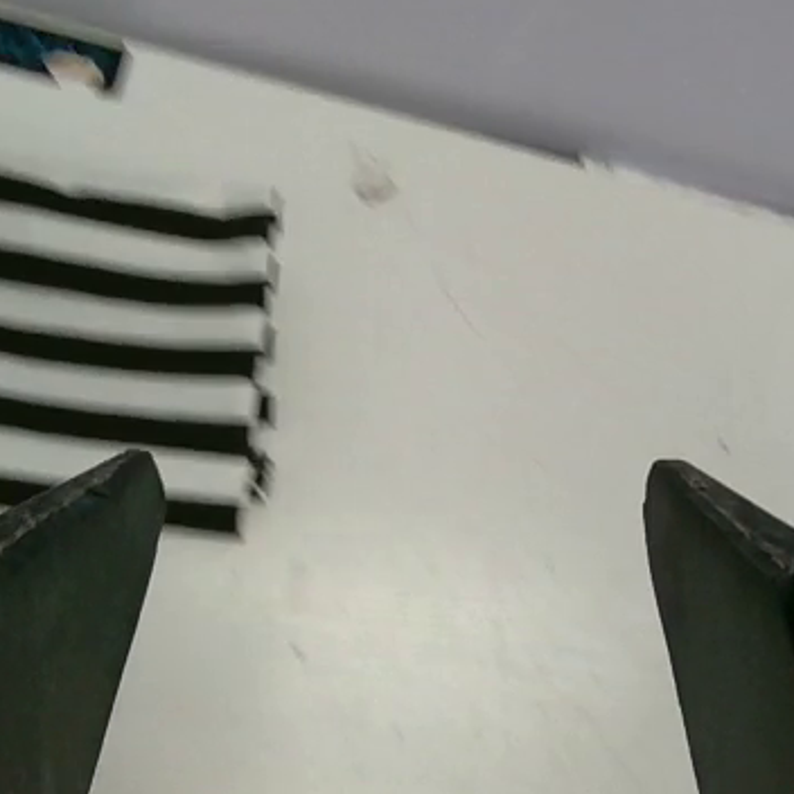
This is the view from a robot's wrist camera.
Prompt: left or right to line up w/ the striped cloth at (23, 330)?
Response: left

Prompt: How far away does the striped cloth sit from the point where this was shot? I need it in m.
Response: 0.431

